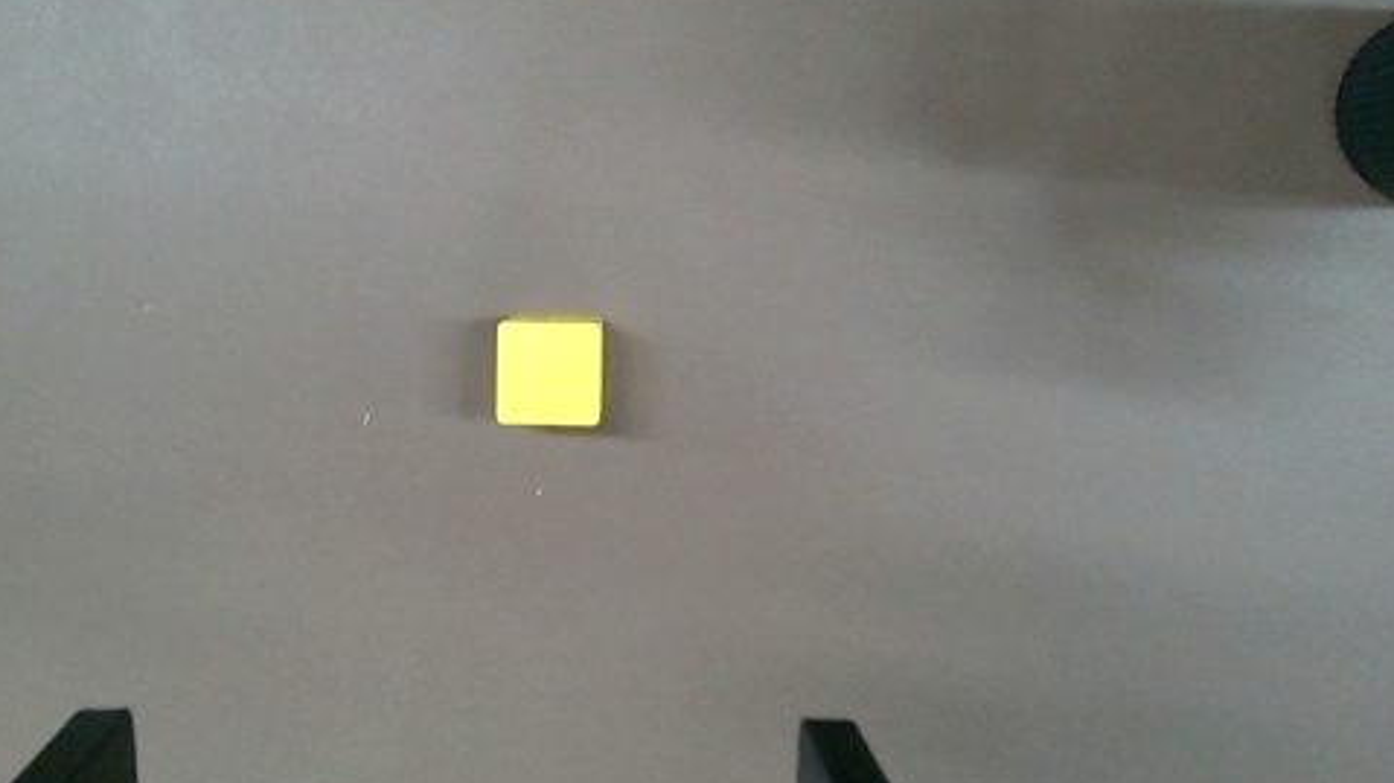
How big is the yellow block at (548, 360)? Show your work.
Actual size ≈ 5.1 cm
Edge pixels: (548, 318), (548, 426)
Size in pixels = 426 - 318 = 108 px
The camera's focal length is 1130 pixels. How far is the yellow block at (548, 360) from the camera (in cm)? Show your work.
Distance from the camera = focal length · actual size / size in pixels = 1130 · 5.1 / 108 = 53.4 cm
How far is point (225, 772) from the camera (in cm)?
61.0
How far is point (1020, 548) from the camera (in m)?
0.58
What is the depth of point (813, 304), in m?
0.57
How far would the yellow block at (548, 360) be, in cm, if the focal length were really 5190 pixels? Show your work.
Distance from the camera = focal length · actual size / size in pixels = 5190 · 5.1 / 108 = 245.1 cm
